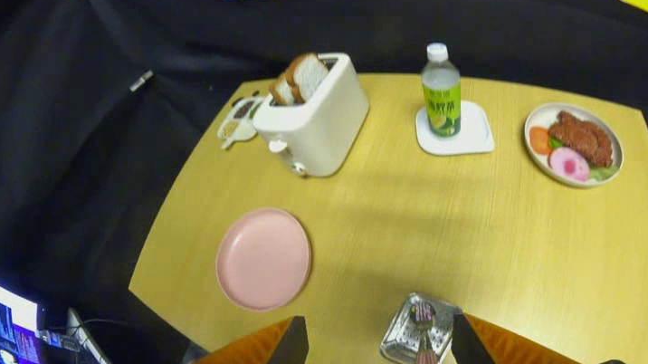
Prompt: How much distance separates the camera from the spot at pixel (x=635, y=218)? Roughly is fine.
Response: 271 mm

Prompt: Compute the depth of the pink plate located at (x=263, y=259) in camera coordinates. Roughly is fine.
Response: 519 mm

Prompt: Work out how far the bottle located at (x=440, y=91) is from the white coaster located at (x=474, y=135). Roughly is fine.
Response: 139 mm

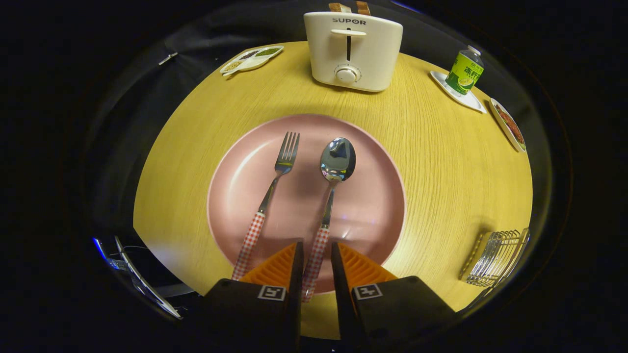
Prompt: How much distance separates the camera from the fork located at (x=274, y=181)? Roughly is fine.
Response: 169 mm

Prompt: Compute the depth of the pink plate located at (x=377, y=196) in camera coordinates. Roughly is fine.
Response: 157 mm

Prompt: Work out how far the spot at pixel (x=423, y=136) is from the fork located at (x=274, y=181). Roughly is fine.
Response: 206 mm

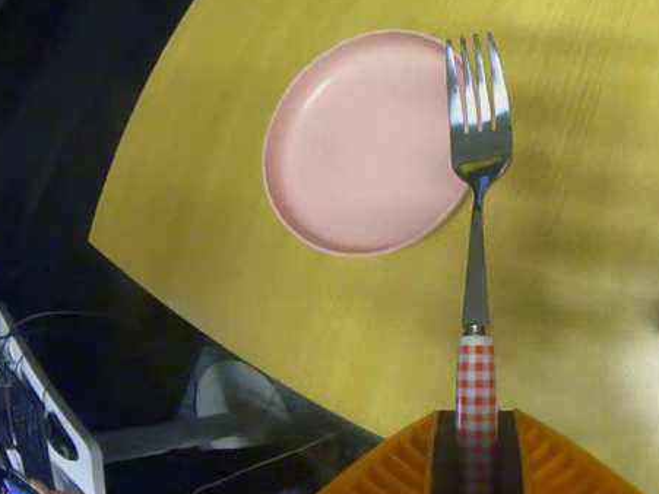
Prompt: How much distance separates the camera from the spot at pixel (x=151, y=141)? Roughly is fine.
Response: 597 mm

Prompt: Compute the depth of the spot at pixel (x=531, y=193) in camera coordinates. Roughly is fine.
Response: 316 mm

Prompt: Work out how far the yellow wooden bench located at (x=646, y=126) is from the red-checked handle located at (x=477, y=393). Roughly is fine.
Response: 270 mm

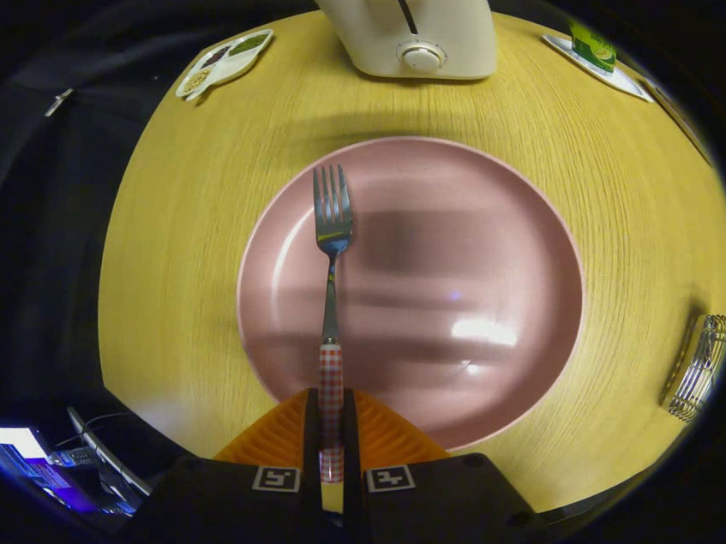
Prompt: How much distance separates the camera from the pink plate located at (x=465, y=222)? Roughly is fine.
Response: 162 mm

Prompt: Compute the depth of the spot at pixel (x=305, y=382) in camera coordinates. Roughly is fine.
Response: 166 mm

Prompt: Work out how far the pink plate located at (x=465, y=222) is from the spot at pixel (x=552, y=264). Roughly is fine.
Response: 62 mm

